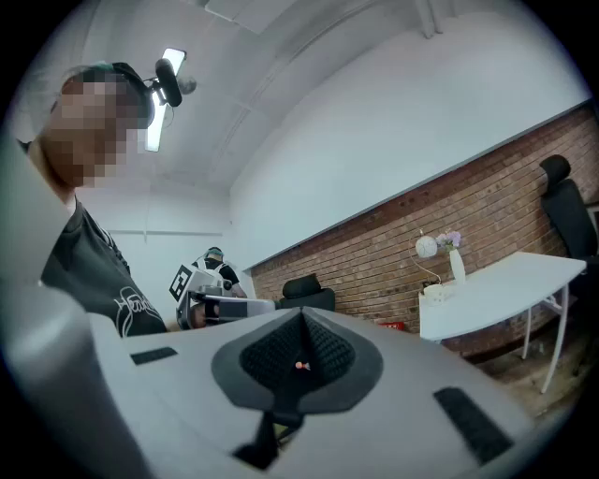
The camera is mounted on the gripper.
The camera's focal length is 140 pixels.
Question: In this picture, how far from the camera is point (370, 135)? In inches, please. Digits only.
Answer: 35.8

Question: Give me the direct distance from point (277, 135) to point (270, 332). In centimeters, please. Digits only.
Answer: 222.6

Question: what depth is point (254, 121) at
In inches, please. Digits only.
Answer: 62.2

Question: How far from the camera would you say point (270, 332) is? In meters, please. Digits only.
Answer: 0.067

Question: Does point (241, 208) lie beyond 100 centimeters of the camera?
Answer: Yes

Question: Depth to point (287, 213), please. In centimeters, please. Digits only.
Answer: 152.1

